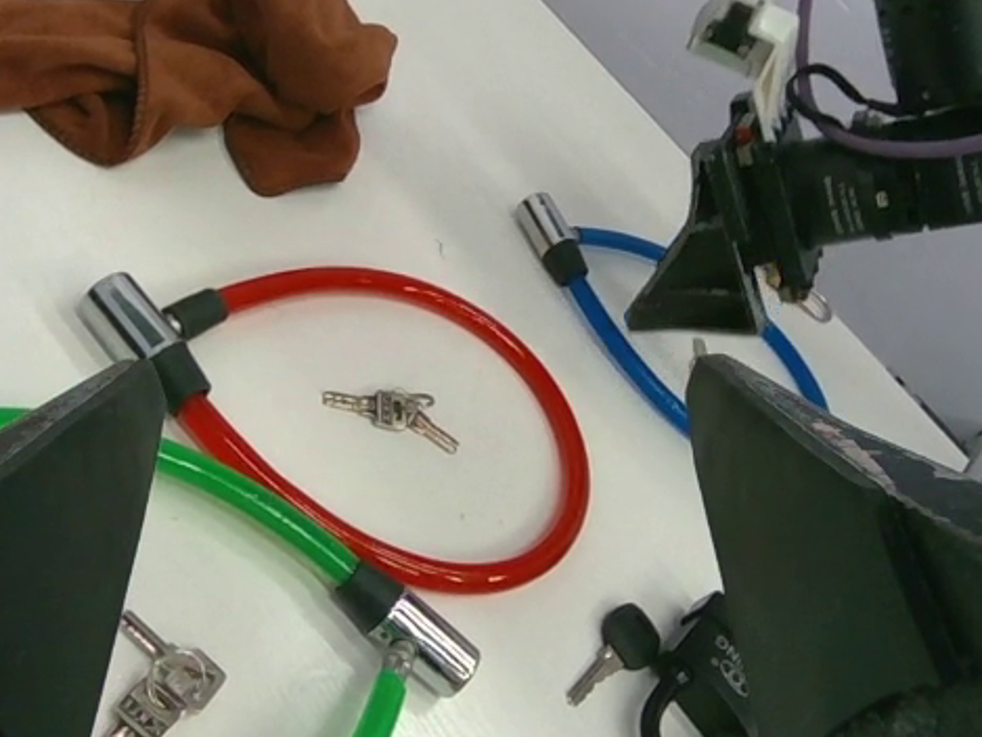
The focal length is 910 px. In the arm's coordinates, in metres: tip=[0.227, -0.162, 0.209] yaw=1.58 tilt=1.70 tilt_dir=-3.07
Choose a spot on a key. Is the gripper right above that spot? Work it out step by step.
Key: at (629, 635)
Spot straight below the gripper: below the picture
Offset right in the picture ≈ 0.209 m
Offset up in the picture ≈ 0.085 m
Picture right, in the arm's axes = (cos(yaw), sin(yaw)) = (cos(1.58), sin(1.58)) = (-0.009, 1.000)
Picture up, in the arm's axes = (-sin(yaw), cos(yaw)) = (-1.000, -0.009)
Move = offset right × picture right + offset up × picture up = 0.209 × (-0.009, 1.000) + 0.085 × (-1.000, -0.009) = (-0.087, 0.208) m
Goal = tip + move = (0.227, -0.162) + (-0.087, 0.208) = (0.140, 0.046) m
Distance to move = √((-0.087)² + 0.208²) = 0.225 m
Lined up (within 0.02 m)? 0.225 ≥ 0.02, so no
